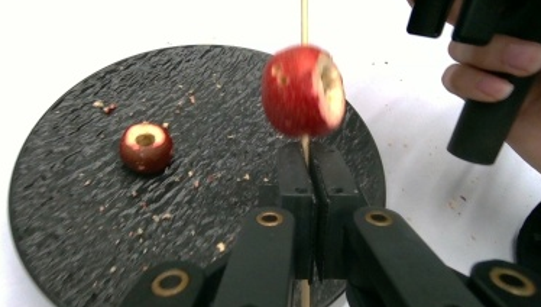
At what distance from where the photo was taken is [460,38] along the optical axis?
4.82 inches

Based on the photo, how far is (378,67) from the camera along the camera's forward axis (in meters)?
0.30

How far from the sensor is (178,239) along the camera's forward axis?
16.5cm

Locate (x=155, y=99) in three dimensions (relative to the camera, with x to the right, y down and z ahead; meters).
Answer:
(-0.081, -0.038, 0.221)

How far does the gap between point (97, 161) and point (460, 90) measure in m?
0.20

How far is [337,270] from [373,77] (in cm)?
25.3

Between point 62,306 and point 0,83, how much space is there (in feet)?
0.61

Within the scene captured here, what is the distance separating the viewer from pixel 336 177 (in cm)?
8.0

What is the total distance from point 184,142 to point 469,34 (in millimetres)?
164

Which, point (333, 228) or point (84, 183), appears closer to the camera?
point (333, 228)

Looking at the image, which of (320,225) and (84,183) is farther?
(84,183)

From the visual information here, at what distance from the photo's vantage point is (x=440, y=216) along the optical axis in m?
0.21

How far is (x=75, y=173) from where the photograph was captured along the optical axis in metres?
0.17

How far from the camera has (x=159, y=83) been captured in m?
0.23

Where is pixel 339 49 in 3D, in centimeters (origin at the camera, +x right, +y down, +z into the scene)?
(6.9, -10.4, 31.4)

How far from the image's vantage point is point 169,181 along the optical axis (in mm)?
187

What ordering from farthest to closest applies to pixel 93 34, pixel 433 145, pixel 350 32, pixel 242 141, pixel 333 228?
1. pixel 350 32
2. pixel 93 34
3. pixel 433 145
4. pixel 242 141
5. pixel 333 228
